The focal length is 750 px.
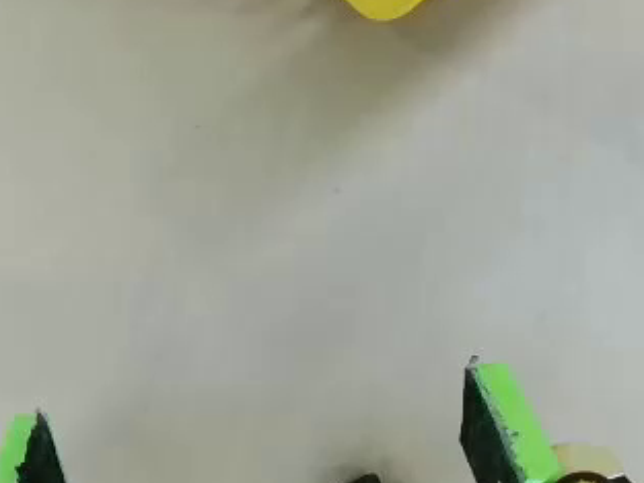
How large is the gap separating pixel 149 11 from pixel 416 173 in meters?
0.110

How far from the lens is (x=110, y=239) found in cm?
24.8

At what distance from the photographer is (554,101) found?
9.63 inches

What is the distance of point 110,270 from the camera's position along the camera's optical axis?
248 millimetres

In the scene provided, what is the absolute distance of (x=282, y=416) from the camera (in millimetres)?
245

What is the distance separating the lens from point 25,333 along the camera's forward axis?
248 mm

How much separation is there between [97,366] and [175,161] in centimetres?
7.6

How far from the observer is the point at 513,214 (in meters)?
0.244

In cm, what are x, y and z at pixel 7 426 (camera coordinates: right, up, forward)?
(-11.1, -6.9, 24.8)

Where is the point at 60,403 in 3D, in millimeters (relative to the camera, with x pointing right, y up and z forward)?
(-90, -59, 247)

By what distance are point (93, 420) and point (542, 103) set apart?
0.618 feet

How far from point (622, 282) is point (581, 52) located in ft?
0.263

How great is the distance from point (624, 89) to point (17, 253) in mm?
222

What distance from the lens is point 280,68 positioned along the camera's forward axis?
0.248 m

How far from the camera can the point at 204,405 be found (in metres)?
0.245

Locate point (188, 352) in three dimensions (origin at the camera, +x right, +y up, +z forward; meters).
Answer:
(-0.044, -0.038, 0.246)

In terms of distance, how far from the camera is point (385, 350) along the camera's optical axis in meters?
0.244

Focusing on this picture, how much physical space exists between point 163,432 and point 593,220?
16.2 centimetres
